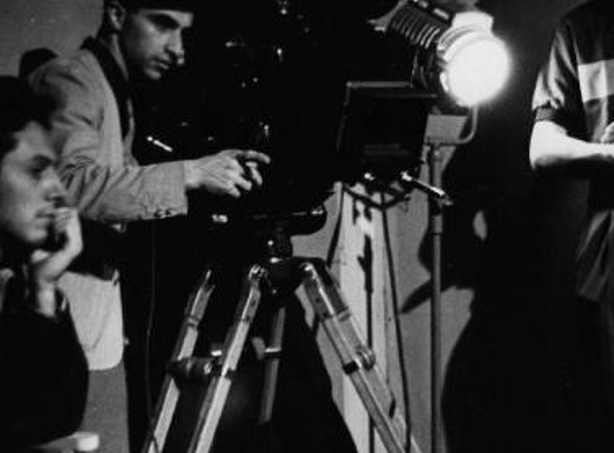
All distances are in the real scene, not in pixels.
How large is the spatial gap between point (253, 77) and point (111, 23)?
1.06 feet

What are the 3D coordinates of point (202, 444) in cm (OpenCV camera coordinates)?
(-18, 38, 185)

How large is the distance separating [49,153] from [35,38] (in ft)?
0.74

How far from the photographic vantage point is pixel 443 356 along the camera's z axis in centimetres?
261

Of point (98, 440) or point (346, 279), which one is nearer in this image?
point (98, 440)

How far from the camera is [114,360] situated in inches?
81.4

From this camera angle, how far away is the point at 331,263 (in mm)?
2529

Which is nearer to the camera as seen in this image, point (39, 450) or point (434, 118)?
point (39, 450)

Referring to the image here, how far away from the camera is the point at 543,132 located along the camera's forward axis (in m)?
2.28

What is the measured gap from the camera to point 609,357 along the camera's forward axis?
2145 millimetres

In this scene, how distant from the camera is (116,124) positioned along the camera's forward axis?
2.08 m

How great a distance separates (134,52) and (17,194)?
1.54 ft

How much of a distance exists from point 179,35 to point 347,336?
0.71 metres

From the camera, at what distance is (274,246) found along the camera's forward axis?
198 centimetres

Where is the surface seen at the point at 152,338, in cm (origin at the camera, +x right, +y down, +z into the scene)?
(-33, 24, 226)

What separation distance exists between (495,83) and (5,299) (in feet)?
3.05

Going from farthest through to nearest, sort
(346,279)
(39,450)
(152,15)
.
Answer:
1. (346,279)
2. (152,15)
3. (39,450)

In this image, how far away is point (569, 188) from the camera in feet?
8.20

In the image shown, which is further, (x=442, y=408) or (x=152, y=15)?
(x=442, y=408)

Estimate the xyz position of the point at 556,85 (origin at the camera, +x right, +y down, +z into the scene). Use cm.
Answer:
(54, -30, 231)

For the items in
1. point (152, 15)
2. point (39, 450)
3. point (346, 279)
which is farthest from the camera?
point (346, 279)

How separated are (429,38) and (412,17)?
0.08 metres

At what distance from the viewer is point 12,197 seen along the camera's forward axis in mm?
1755
